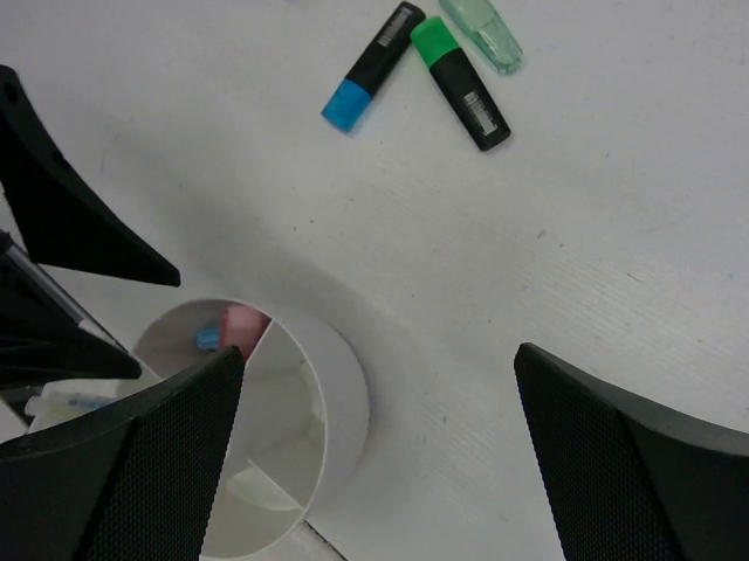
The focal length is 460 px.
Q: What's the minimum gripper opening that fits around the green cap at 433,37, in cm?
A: Around 2.6 centimeters
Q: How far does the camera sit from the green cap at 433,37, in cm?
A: Around 32.7 centimeters
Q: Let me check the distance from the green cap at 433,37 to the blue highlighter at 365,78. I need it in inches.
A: Around 2.2 inches
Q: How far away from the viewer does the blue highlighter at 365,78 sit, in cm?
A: Around 34.1 centimeters
